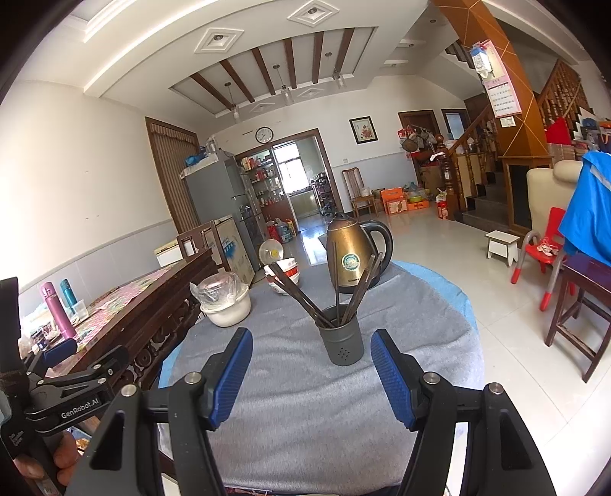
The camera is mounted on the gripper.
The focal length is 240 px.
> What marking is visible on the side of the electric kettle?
A round, light-coloured emblem
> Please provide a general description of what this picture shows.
The picture shows a bright, high-ceilinged home interior viewed from behind black and blue gripper jaws, with a cloth-covered table holding a kettle, bowls and a cup of utensils, and a staircase in the background.
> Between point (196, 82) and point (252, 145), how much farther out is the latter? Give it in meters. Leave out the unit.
2.27
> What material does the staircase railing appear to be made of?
Brown wood
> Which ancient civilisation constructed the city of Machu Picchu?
The Inca civilisation constructed Machu Picchu.
